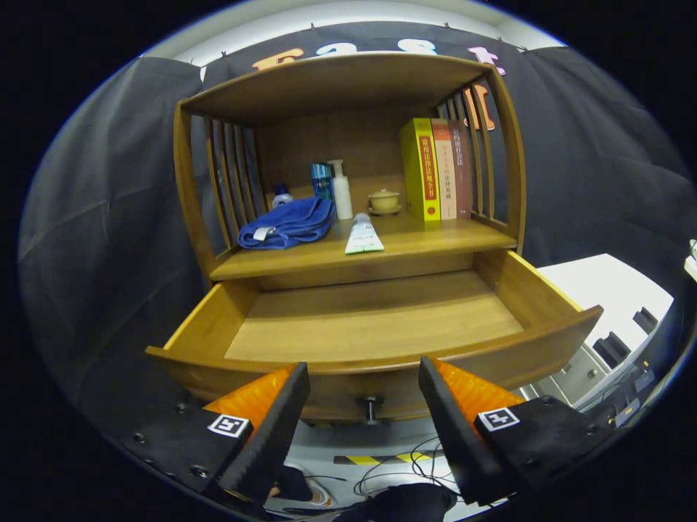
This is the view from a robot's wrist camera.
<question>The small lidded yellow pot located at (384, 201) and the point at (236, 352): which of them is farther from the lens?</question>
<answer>The small lidded yellow pot located at (384, 201), by depth.</answer>
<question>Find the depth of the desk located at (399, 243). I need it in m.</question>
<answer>Depth: 0.393 meters.</answer>
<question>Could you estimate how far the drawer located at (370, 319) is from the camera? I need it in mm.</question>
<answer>The camera is 389 millimeters from the drawer located at (370, 319).</answer>
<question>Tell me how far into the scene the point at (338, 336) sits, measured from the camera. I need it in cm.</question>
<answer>I'd say 36.1 centimeters.</answer>
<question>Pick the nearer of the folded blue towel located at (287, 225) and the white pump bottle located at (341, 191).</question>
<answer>Should be the folded blue towel.</answer>
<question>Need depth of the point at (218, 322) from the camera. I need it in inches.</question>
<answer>It's about 14.0 inches away.</answer>
